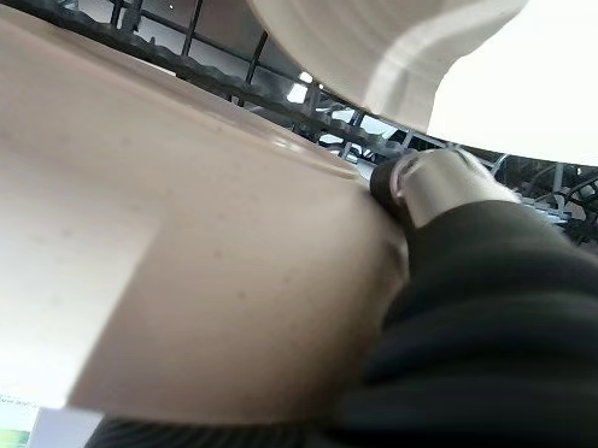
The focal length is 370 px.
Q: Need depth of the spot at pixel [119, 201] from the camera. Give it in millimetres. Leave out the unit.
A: 75
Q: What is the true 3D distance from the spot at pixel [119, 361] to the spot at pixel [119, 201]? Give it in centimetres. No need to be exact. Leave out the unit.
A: 3
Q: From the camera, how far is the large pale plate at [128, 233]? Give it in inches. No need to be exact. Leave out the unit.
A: 3
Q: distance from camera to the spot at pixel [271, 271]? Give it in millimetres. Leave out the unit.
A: 84
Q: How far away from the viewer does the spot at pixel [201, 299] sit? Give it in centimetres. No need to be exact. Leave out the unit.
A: 8
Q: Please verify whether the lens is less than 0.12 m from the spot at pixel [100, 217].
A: Yes
